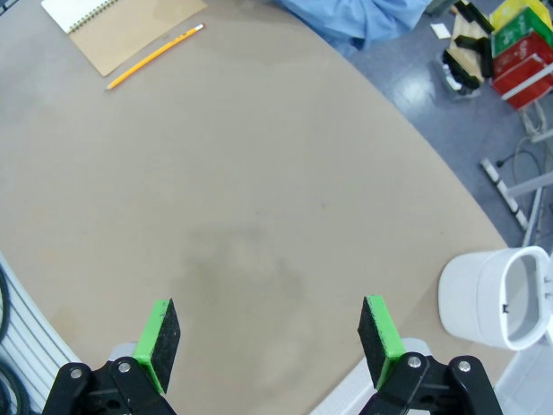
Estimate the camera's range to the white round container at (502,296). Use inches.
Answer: Around 12.2 inches
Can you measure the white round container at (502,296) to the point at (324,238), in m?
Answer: Around 0.245 metres
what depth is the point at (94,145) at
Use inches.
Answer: Around 15.8 inches
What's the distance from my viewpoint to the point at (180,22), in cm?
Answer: Around 45.1 centimetres
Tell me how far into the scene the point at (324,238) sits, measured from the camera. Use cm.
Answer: Around 42.9 centimetres
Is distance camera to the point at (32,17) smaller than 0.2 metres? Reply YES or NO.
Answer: NO
